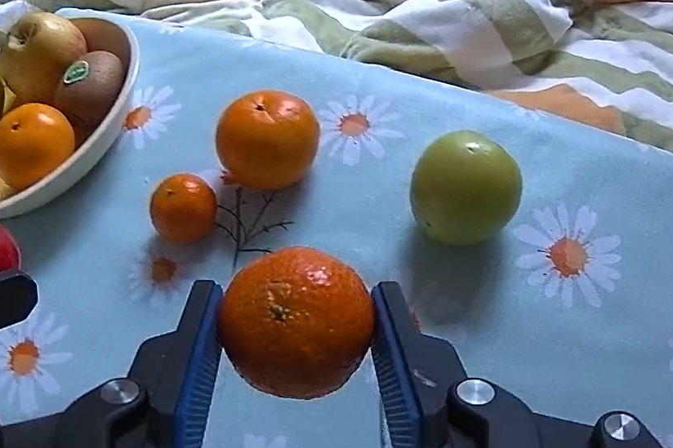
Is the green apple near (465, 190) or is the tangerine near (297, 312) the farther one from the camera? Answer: the green apple
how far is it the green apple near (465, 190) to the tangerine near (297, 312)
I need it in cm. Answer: 13.8cm
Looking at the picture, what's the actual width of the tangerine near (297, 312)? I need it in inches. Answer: 1.3in
